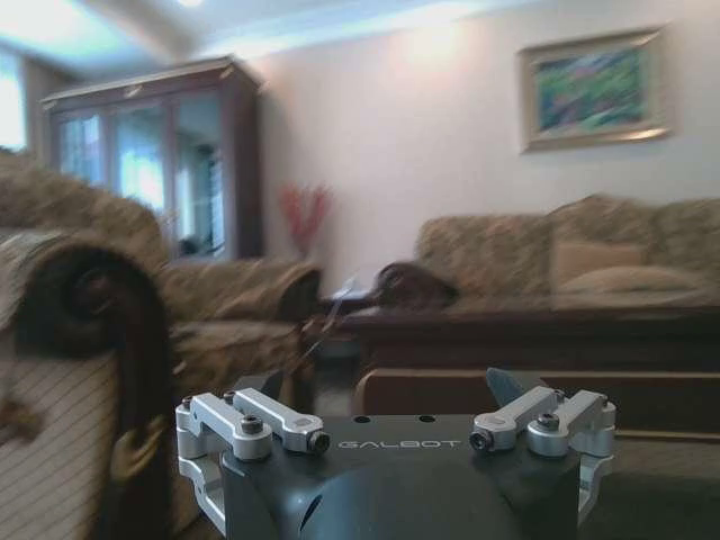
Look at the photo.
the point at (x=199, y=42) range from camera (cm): 331.9
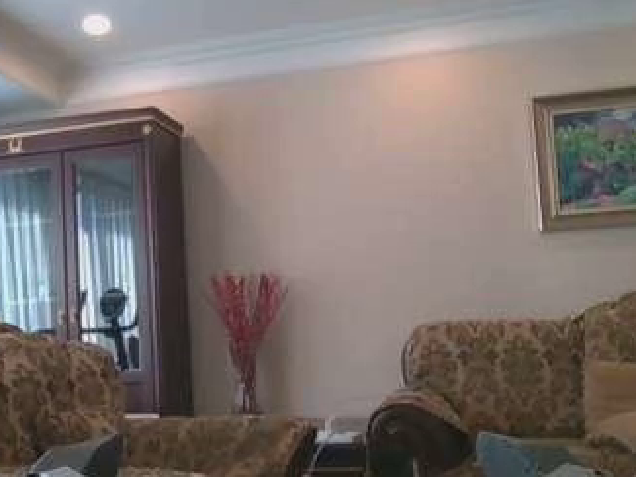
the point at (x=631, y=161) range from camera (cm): 364.3
